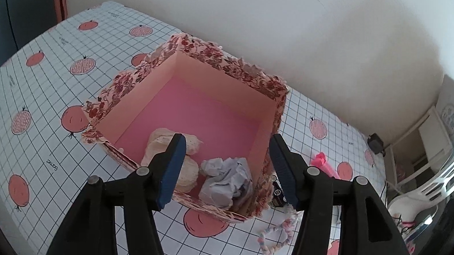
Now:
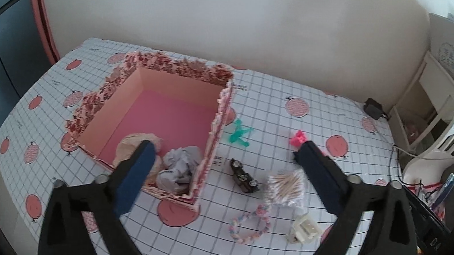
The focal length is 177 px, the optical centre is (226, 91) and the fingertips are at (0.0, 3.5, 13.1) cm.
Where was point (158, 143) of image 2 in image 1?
[197, 147]
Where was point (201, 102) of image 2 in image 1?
[241, 107]
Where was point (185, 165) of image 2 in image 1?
[243, 181]
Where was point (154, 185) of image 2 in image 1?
[191, 194]
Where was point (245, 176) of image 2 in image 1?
[279, 191]
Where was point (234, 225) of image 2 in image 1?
[263, 238]
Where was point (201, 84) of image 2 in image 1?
[247, 88]
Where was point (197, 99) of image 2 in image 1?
[237, 103]
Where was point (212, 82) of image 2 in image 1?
[260, 90]
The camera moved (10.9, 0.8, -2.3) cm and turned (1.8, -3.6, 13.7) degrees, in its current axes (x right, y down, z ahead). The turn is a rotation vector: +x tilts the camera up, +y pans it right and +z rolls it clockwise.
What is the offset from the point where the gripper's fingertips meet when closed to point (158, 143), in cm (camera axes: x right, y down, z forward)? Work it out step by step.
Match in image 1: (197, 147)
Lens distortion: too large to triangulate
Depth by eye: about 27.2 cm
Right of the camera: about -11.4 cm
Down from the camera: about 8.7 cm
Offset = (right, down, depth) - fingertips = (-11.4, 8.7, 27.2) - (0.0, 3.5, 13.1) = (-11.4, 5.2, 14.1) cm
Between the fingers? no
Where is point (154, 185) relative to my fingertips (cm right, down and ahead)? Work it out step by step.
Match in image 1: (191, 194)
Lens distortion: too large to triangulate
Depth by eye: about 23.2 cm
Right of the camera: about -11.3 cm
Down from the camera: about 14.6 cm
Offset = (right, down, depth) - fingertips = (-11.3, 14.6, 23.2) - (0.0, 3.5, 13.1) = (-11.3, 11.1, 10.1) cm
Between the fingers? no
